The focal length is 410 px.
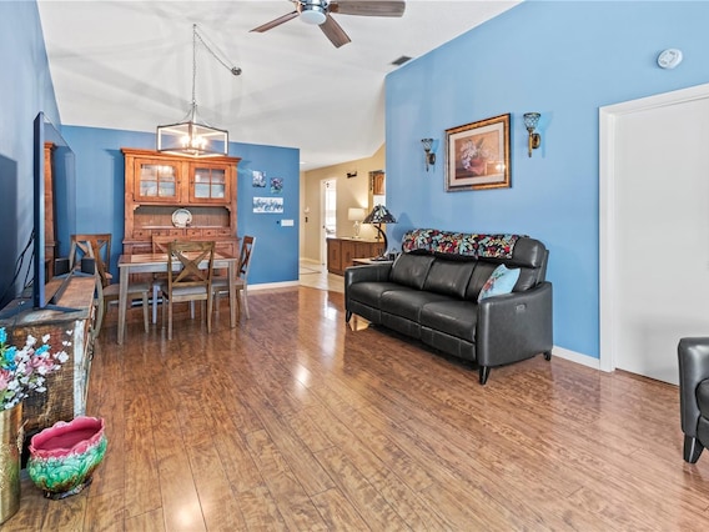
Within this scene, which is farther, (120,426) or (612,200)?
(612,200)

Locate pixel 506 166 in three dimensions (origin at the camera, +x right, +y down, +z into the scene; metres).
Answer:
(1.39, -0.91, 3.77)

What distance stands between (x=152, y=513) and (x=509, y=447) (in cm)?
162

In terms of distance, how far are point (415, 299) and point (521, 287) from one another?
0.86m

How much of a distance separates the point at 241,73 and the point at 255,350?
3.29 metres

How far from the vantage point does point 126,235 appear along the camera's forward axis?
5798 mm

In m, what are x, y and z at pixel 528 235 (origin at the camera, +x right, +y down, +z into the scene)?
(1.54, -0.27, 3.63)

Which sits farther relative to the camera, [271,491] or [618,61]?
[618,61]

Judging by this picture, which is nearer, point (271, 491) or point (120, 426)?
point (271, 491)

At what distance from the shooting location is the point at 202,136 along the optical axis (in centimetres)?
407

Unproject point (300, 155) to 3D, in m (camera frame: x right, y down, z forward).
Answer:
(-1.07, -2.18, 8.10)

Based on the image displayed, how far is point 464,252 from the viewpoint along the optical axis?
12.8 feet

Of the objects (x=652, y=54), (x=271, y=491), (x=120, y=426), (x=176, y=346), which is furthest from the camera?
(x=176, y=346)

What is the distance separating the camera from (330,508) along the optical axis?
1617mm

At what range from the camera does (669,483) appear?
1.76m

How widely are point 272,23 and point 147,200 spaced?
12.7 ft

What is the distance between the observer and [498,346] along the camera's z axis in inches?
113

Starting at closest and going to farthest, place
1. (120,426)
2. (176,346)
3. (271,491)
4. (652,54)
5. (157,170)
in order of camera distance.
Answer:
(271,491) < (120,426) < (652,54) < (176,346) < (157,170)

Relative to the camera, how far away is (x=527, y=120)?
3483mm

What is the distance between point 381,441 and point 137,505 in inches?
43.8

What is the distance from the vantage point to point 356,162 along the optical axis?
29.2 ft

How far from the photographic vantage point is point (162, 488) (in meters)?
1.73

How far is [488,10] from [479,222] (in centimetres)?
191
